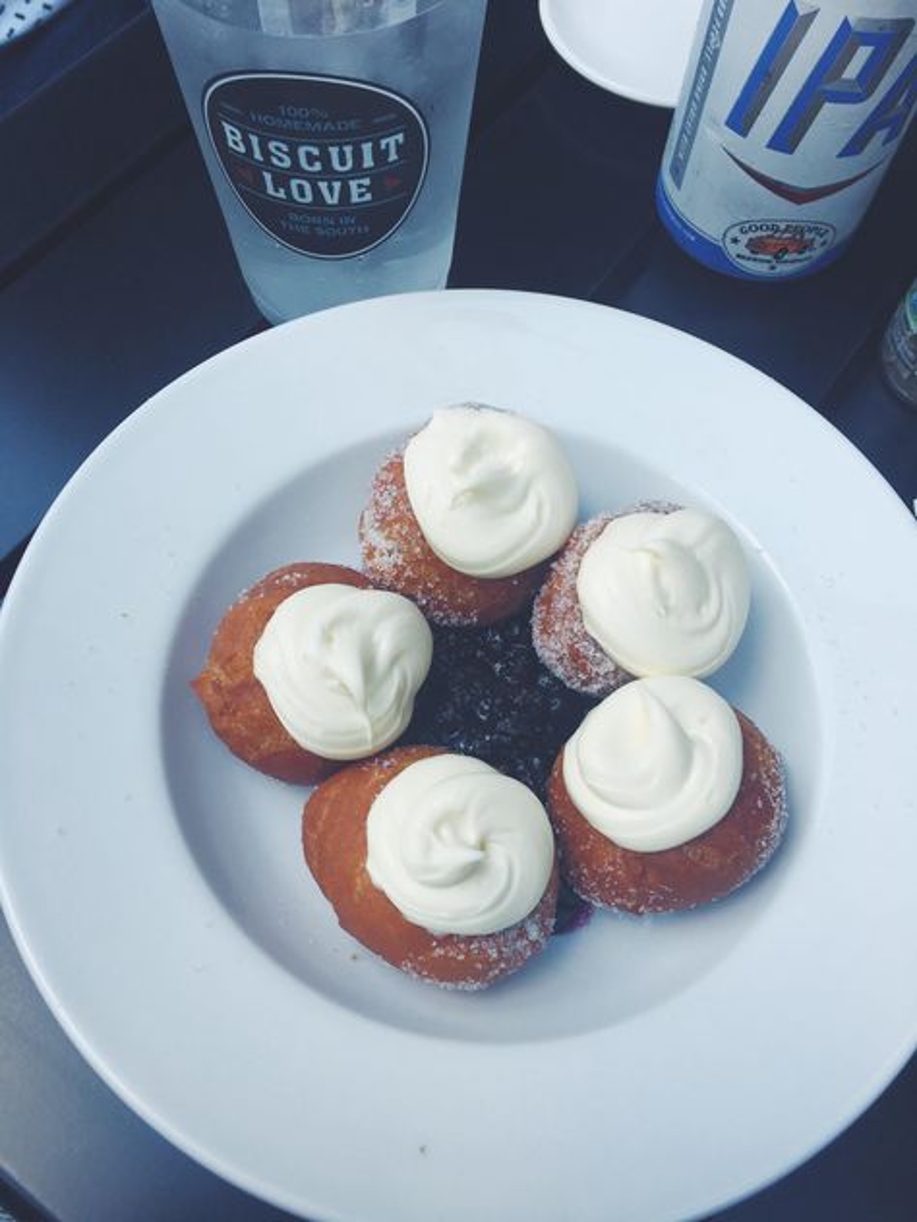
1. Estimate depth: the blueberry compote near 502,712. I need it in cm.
44.4
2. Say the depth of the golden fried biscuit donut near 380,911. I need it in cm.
40.4
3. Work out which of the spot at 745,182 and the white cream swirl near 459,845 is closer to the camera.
white cream swirl near 459,845
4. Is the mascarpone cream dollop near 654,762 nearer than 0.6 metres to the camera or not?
Yep.
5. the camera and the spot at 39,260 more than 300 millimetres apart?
Yep.
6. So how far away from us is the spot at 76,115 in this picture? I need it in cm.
51.5
